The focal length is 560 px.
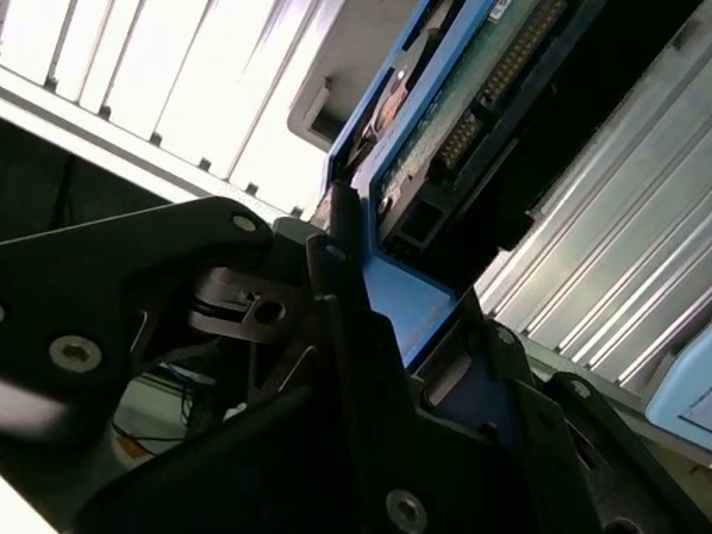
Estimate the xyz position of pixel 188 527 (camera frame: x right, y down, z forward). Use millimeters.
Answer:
(-18, 28, 59)

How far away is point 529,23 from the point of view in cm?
11.8

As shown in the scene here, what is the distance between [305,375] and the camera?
0.309ft

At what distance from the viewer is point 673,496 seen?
102mm

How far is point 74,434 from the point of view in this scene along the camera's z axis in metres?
0.07

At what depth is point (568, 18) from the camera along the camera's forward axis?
0.380ft

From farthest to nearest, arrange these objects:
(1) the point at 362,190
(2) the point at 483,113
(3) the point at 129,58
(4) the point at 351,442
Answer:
(3) the point at 129,58 > (1) the point at 362,190 > (2) the point at 483,113 > (4) the point at 351,442

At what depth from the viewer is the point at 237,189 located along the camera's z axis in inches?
17.12

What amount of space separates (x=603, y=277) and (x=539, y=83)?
40.5 cm

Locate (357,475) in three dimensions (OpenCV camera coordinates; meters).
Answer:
(0.000, 0.026, 0.069)

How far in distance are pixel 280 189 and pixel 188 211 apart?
13.20 inches

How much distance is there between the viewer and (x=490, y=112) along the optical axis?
12.6cm

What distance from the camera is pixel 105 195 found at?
1.27 meters

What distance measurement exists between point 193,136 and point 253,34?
87mm

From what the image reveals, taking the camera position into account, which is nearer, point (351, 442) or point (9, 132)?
point (351, 442)

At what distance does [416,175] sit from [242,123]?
303 mm

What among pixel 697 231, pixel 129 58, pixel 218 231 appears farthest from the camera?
pixel 697 231

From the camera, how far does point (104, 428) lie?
0.07 m

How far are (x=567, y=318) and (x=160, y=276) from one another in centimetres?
46.9

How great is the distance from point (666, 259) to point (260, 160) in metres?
0.35

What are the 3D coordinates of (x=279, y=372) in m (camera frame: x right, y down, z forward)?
(-0.015, 0.020, 0.105)

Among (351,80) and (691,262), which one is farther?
(691,262)

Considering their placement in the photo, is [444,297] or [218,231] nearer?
[218,231]
